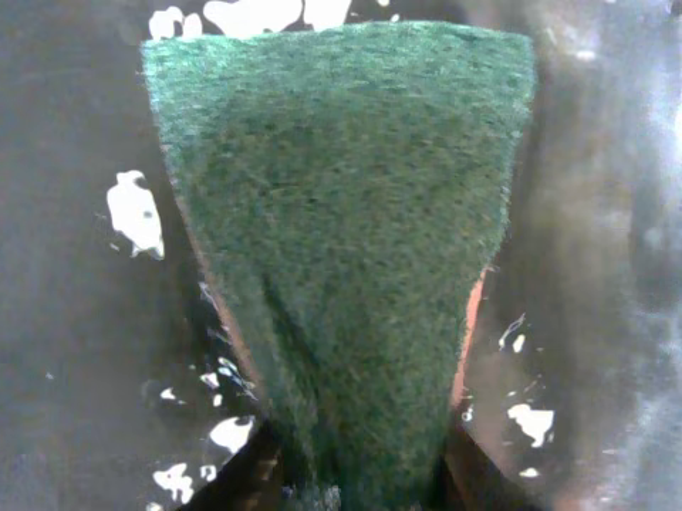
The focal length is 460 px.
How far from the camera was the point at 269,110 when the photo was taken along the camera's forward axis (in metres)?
0.084

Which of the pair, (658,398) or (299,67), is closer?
(299,67)

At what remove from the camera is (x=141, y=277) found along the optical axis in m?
0.094

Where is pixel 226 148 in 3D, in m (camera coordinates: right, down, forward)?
(-0.021, -0.020, 0.086)

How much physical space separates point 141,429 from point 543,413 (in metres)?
0.090

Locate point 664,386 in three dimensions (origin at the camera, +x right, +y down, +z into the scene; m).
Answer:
(0.076, 0.031, 0.104)

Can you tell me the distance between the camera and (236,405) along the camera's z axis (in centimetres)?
10.0

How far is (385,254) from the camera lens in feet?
0.285

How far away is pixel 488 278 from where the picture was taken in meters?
0.097

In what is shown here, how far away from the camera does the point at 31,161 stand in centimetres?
8.8

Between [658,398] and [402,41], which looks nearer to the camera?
[402,41]

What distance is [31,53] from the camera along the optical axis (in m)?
0.084

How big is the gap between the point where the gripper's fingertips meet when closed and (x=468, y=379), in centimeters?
2.7

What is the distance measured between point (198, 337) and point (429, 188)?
56mm

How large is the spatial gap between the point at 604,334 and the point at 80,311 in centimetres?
11.2

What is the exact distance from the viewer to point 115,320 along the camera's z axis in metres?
0.095

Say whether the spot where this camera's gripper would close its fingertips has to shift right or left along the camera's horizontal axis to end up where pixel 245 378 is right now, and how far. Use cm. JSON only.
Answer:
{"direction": "left", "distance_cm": 2.4}

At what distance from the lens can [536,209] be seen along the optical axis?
0.309ft

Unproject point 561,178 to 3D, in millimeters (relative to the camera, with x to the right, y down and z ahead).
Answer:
(46, -16, 93)

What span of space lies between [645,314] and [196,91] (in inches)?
4.15

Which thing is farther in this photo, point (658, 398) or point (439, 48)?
point (658, 398)

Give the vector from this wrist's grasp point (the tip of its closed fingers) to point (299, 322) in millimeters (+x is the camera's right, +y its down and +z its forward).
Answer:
(-12, -22, -6)

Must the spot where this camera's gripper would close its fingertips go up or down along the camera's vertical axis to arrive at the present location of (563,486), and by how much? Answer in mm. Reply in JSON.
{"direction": "down", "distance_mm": 22}

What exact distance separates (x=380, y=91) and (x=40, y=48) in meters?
0.061
